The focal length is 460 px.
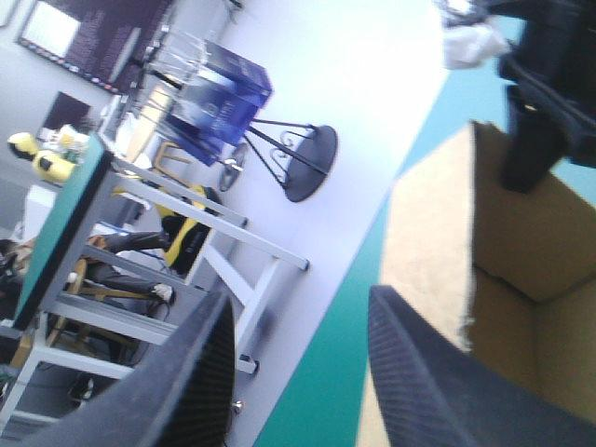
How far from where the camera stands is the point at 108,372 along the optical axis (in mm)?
1819

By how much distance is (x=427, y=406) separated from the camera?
0.233ft

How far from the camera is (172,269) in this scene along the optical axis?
3.434 meters

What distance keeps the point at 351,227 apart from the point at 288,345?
58.8 centimetres

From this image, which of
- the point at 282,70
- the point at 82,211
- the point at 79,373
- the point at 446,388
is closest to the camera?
the point at 446,388

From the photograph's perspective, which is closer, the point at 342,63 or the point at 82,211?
the point at 82,211

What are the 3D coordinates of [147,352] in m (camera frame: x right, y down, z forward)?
(-1.069, 1.107, 3.377)

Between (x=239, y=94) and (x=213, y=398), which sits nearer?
(x=213, y=398)

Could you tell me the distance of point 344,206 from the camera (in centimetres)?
211.9

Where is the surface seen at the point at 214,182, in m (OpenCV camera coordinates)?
(-0.665, -0.155, 3.830)

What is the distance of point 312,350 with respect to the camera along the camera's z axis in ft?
2.002

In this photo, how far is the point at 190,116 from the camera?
2.237 m

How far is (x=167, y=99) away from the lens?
234.4cm

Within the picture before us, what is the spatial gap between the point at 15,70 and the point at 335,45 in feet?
10.908

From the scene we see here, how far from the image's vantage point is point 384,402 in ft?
0.340

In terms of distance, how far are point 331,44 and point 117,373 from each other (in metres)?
2.299

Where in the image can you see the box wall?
(429, 243)

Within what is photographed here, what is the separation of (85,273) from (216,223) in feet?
6.108
